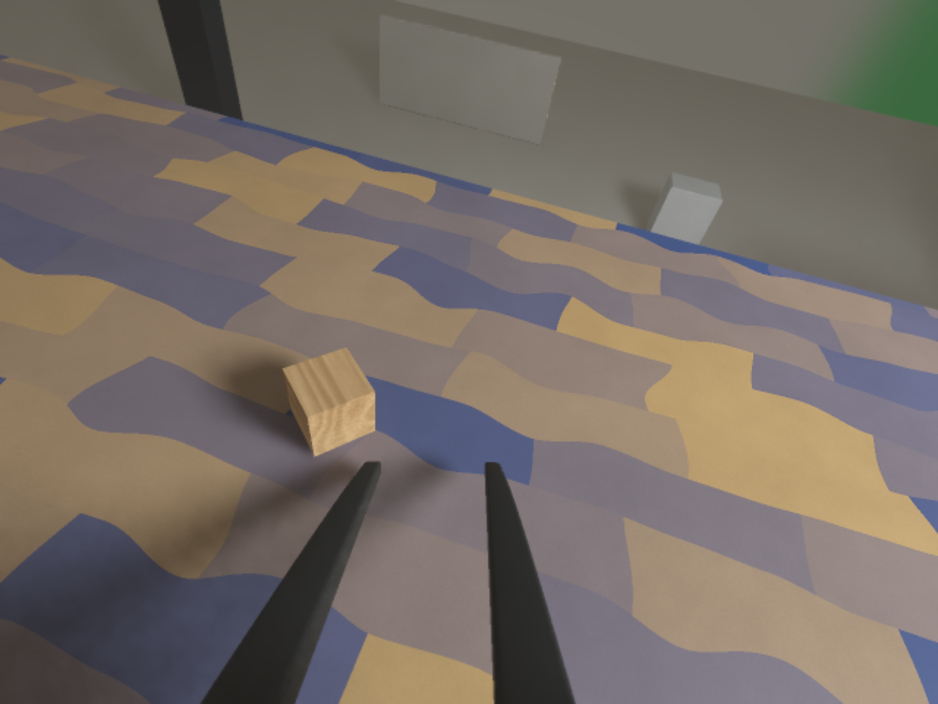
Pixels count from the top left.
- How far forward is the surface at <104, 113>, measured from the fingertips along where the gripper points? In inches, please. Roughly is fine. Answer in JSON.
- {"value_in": 8}
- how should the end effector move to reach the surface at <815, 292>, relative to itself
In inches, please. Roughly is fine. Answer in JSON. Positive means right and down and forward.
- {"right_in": 8, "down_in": -2, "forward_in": 6}
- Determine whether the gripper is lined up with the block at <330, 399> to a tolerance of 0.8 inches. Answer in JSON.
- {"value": false}
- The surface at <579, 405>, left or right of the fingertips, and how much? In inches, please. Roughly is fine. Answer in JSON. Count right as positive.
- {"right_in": 2}
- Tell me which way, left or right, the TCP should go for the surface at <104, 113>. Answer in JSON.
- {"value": "left"}
